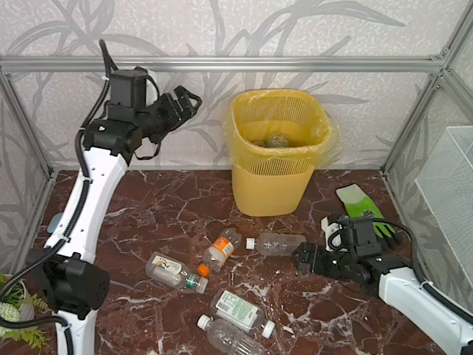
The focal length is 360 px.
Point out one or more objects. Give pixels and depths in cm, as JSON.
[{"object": "yellow ribbed plastic bin", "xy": [278, 136], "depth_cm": 107.8}]
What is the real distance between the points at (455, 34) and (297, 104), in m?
0.42
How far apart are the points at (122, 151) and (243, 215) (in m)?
0.60
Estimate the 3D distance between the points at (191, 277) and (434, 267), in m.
0.72
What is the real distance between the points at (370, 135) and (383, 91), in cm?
17.4
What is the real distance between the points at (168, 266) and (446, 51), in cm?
92.4
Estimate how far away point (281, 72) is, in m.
1.02
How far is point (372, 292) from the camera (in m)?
0.64
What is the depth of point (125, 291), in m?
0.95
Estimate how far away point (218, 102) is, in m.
1.09
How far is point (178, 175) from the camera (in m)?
1.24
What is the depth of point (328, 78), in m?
1.04
